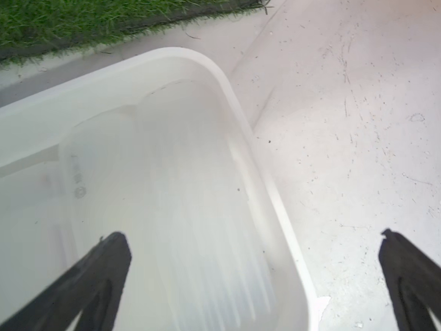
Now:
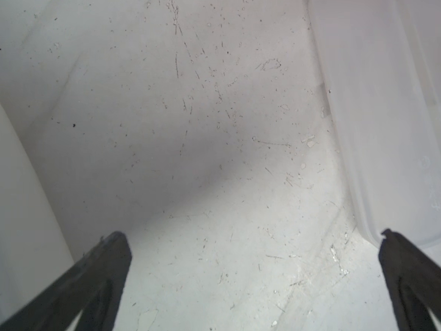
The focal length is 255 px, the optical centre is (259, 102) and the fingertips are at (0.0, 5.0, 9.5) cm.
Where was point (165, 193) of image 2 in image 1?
[336, 206]
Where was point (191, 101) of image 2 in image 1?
[356, 137]
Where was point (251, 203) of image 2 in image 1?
[401, 225]
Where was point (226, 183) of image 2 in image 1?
[382, 206]
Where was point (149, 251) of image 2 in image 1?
[324, 249]
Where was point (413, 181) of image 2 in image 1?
out of view
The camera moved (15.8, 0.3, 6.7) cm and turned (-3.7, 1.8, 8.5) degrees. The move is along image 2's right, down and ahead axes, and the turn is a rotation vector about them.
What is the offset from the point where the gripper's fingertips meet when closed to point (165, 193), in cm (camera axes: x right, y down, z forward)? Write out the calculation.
Match in image 1: (336, 206)
Lens distortion: small
Without the rotation = (336, 206) rotated by (3.7, -1.8, -8.5) degrees = (339, 175)
Shift in x = 339 - 165 = 174 px
Pixels from centre = 339 - 259 = 80 px
Depth = (focal length * move right - pixels from centre * move ahead) / shift = (255 * 15.8 - 80 * 6.7) / 174 = (4029 - 536) / 174 = 3493 / 174 = 20.1 cm
Right of the camera ~ -7.4 cm
Down from the camera ~ 6.7 cm
Offset = (right, down, depth) - fingertips = (-7.4, 6.7, 20.1) - (0.0, 5.0, 9.5) = (-7.4, 1.7, 10.6) cm
Between the fingers? no
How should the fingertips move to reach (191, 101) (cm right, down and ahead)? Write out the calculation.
Match in image 1: (356, 137)
Lens distortion: small
Without the rotation = (356, 137) rotated by (3.7, -1.8, -8.5) degrees = (349, 106)
Shift in x = 349 - 191 = 158 px
Pixels from centre = 349 - 259 = 90 px
Depth = (focal length * move right - pixels from centre * move ahead) / shift = (255 * 15.8 - 90 * 6.7) / 158 = (4029 - 603) / 158 = 3426 / 158 = 21.7 cm
Right of the camera = (x - centre x) * depth / focal length = (191 - 259) * 21.7 / 255 = -5.8 cm
Down from the camera = (y - centre y) * depth / focal length = (101 - 102) * 21.7 / 255 = -0.1 cm
Offset = (right, down, depth) - fingertips = (-5.8, -0.1, 21.7) - (0.0, 5.0, 9.5) = (-5.8, -5.1, 12.2) cm
Between the fingers? no
